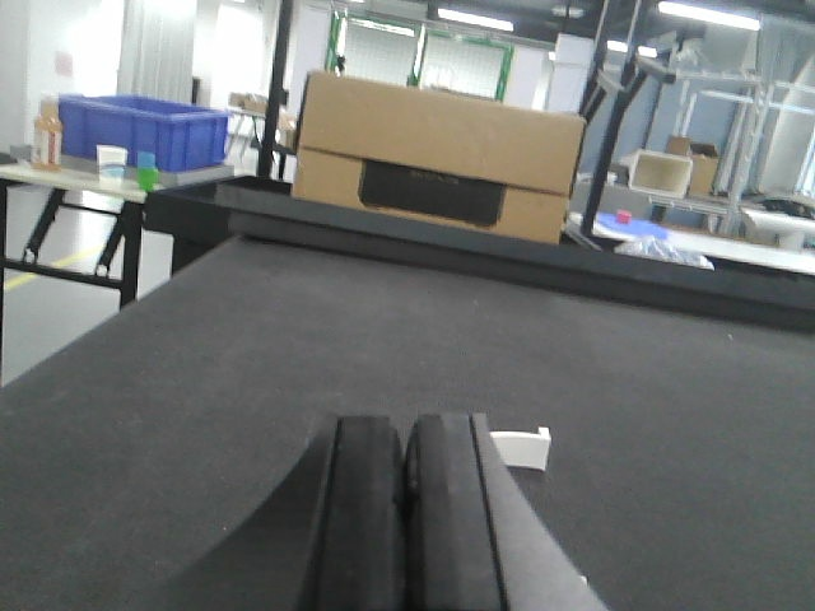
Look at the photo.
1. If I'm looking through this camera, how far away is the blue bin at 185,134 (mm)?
Looks like 1714 mm.
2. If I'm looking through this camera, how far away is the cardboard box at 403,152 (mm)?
Looks like 1056 mm.
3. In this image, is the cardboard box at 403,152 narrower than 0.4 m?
Yes
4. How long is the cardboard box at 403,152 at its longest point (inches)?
That's around 18.3 in.
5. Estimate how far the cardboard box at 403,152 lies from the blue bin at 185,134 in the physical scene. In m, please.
Estimated: 0.893 m.
